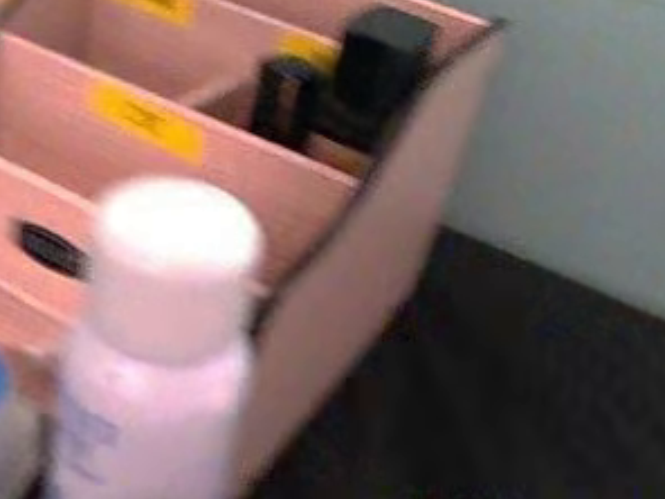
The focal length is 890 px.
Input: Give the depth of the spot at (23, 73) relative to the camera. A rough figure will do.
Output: 13 inches
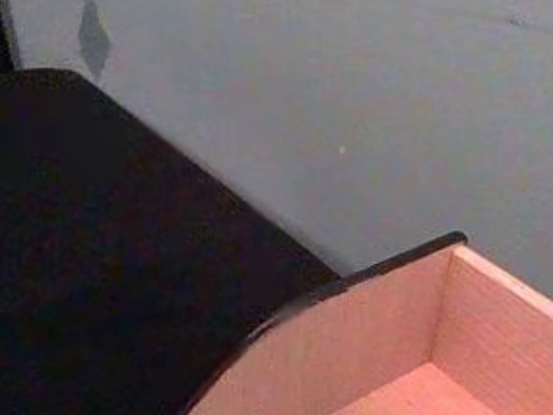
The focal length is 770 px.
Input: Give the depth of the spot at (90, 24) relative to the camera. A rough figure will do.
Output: 27 inches
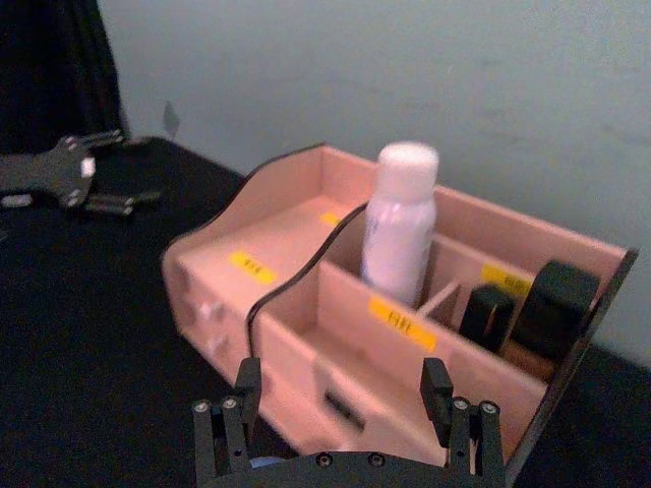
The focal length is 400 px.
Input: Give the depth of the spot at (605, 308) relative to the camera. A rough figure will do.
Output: 8 inches
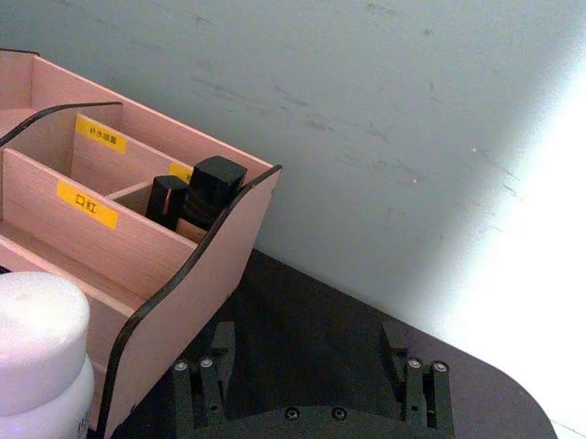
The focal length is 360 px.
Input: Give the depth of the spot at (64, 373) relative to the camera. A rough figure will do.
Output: 4 inches
